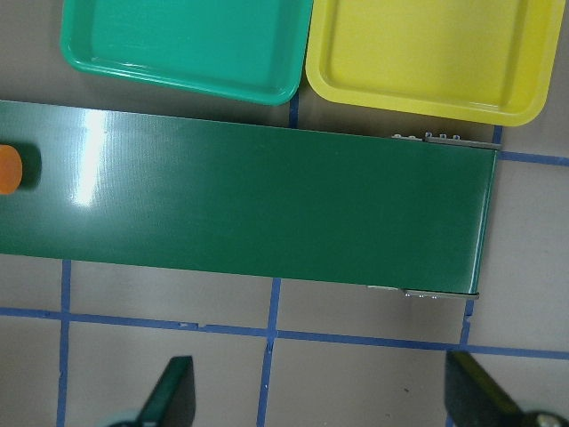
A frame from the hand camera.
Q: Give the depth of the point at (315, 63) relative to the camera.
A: 43.2 centimeters, roughly.
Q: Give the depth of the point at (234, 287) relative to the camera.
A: 49.5 centimeters, roughly.
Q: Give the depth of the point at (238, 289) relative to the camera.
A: 49.6 centimeters, roughly.
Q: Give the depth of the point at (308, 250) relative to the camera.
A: 42.0 centimeters, roughly.
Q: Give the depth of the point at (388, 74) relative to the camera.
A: 46.3 centimeters, roughly.
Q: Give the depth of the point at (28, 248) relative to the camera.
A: 41.3 centimeters, roughly.
